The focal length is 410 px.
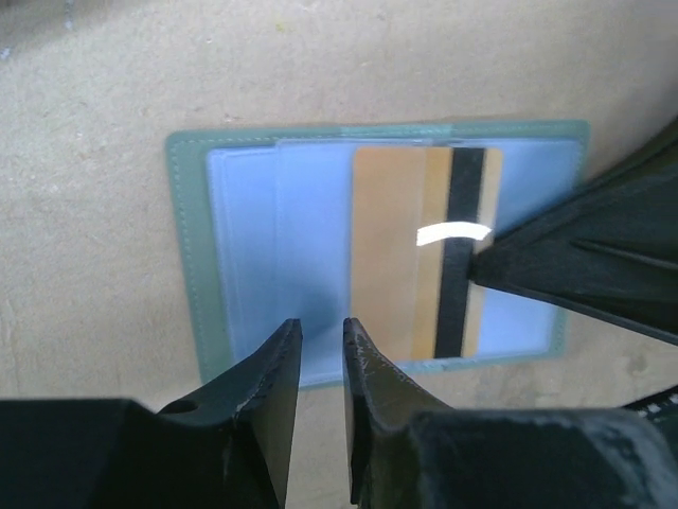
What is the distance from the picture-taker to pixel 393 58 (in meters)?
0.145

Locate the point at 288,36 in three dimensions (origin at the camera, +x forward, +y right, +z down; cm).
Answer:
(13.6, -1.8, -7.3)

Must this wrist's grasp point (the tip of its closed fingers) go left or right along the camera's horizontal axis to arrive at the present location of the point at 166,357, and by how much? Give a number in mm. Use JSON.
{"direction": "left", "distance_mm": 59}

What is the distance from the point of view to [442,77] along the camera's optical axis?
0.496 feet

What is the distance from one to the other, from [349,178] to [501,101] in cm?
6.8

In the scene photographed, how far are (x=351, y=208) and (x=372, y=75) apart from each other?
4.7 centimetres

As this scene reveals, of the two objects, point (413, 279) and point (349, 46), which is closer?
point (349, 46)

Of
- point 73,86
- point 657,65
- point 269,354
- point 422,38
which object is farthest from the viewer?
point 657,65

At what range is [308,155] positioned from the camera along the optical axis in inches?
5.74

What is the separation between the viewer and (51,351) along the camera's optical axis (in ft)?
0.474

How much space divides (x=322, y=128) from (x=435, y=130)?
43mm

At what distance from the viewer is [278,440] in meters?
0.082

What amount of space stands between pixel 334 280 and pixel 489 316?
0.070 metres

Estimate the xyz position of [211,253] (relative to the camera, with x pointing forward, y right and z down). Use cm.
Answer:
(14.8, -4.8, -0.1)

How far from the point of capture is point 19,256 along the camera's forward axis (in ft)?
0.440

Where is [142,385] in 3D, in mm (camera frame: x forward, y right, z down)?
(156, -77, 48)

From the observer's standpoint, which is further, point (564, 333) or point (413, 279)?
point (564, 333)

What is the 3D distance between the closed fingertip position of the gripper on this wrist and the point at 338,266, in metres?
0.024

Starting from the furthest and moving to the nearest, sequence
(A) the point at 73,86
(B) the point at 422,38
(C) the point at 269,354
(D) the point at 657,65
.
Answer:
1. (D) the point at 657,65
2. (B) the point at 422,38
3. (A) the point at 73,86
4. (C) the point at 269,354

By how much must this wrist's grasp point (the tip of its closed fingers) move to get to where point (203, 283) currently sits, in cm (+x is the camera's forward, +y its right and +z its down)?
(0.3, -4.3, -1.5)

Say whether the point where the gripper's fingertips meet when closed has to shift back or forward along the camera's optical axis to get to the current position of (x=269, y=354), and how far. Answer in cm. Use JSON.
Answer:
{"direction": "back", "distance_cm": 4.4}

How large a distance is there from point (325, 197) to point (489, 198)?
0.214 feet

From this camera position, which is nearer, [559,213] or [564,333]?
[559,213]

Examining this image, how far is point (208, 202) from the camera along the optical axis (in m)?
0.143

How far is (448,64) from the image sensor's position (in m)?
0.150

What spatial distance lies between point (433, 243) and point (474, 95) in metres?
0.058

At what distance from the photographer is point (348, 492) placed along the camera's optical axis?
7.61 inches
